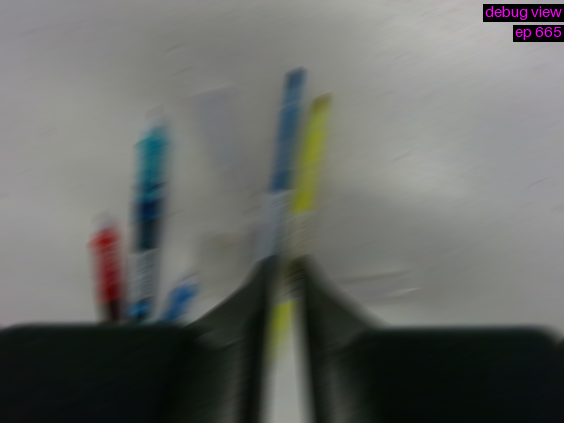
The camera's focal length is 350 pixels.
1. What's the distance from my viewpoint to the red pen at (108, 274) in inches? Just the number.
6.6
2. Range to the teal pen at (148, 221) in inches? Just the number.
6.0
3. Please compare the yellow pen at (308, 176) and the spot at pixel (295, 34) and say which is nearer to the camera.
spot at pixel (295, 34)
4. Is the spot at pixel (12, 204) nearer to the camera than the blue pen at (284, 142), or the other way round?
blue pen at (284, 142)
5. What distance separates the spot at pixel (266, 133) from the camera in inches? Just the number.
5.3
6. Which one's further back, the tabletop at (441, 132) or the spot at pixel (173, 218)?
spot at pixel (173, 218)
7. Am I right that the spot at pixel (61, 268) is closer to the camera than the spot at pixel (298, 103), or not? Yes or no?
No
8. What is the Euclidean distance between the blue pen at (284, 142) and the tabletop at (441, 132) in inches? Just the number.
2.3
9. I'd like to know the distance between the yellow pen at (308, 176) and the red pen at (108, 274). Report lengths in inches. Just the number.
4.3
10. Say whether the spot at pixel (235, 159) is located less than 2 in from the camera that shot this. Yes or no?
No
